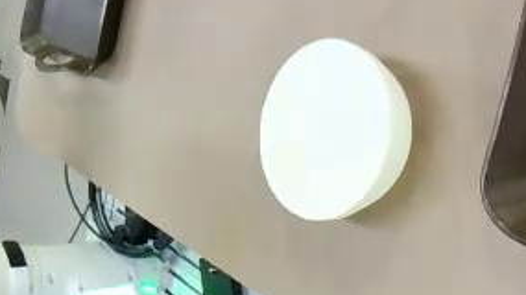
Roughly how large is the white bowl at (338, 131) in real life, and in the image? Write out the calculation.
Physical size ≈ 10.9 cm
Opposite edges: (335, 39), (335, 218)
Size in the image = 218 - 39 = 179 px
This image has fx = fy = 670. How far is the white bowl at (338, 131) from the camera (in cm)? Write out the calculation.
Depth = focal length · physical size / size in the image = 670 · 10.9 / 179 = 40.8 cm
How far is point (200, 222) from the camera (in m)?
0.593
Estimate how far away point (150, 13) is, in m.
0.666
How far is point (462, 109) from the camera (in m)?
0.381
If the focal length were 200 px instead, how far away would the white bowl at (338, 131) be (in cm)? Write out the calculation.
Depth = focal length · physical size / size in the image = 200 · 10.9 / 179 = 12.2 cm
